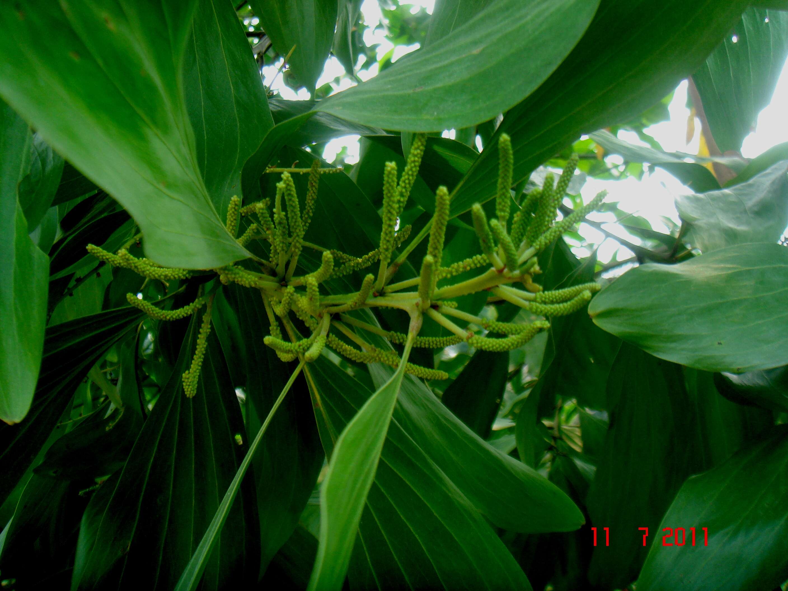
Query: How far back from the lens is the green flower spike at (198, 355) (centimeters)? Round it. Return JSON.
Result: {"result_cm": 26}
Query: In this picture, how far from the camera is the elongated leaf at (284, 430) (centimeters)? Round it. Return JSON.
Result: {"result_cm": 33}
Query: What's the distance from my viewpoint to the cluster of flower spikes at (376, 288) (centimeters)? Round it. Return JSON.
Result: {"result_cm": 25}
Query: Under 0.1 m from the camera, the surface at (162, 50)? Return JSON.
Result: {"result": false}
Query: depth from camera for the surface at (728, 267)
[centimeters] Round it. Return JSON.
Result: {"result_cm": 24}
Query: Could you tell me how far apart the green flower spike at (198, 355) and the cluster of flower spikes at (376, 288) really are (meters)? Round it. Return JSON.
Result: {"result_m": 0.08}
